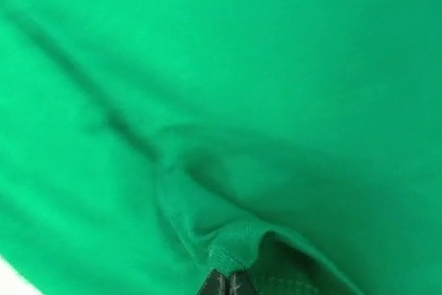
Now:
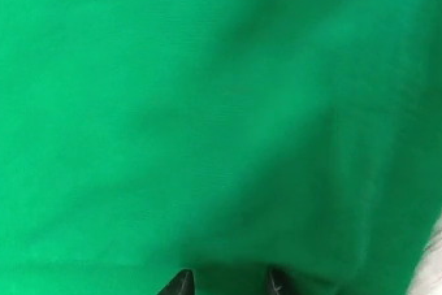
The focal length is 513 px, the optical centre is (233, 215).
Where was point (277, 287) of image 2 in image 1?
on the gripper
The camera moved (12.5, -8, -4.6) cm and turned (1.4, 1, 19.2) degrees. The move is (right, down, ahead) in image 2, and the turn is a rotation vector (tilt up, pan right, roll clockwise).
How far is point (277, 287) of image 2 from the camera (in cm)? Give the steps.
Match in image 1: it moves with the camera, so can't triangulate
Depth ~ 12.5 cm
